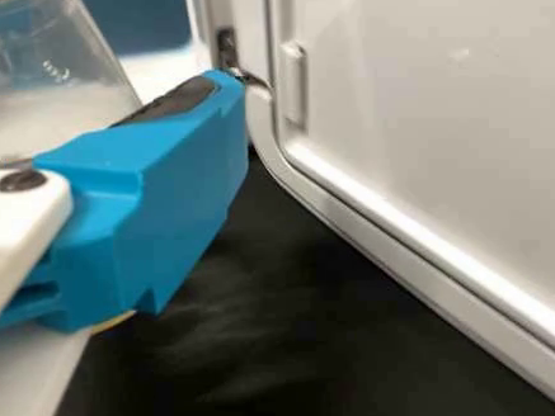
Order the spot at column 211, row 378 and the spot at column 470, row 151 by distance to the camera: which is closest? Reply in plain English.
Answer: It looks like the spot at column 470, row 151 is nearer.
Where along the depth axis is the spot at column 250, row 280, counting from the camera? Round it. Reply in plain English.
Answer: It's roughly 25 cm from the lens.
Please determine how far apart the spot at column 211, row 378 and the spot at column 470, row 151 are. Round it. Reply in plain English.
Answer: About 13 cm.
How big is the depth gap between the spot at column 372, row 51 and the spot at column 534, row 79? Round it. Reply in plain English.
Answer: Just about 5 cm.
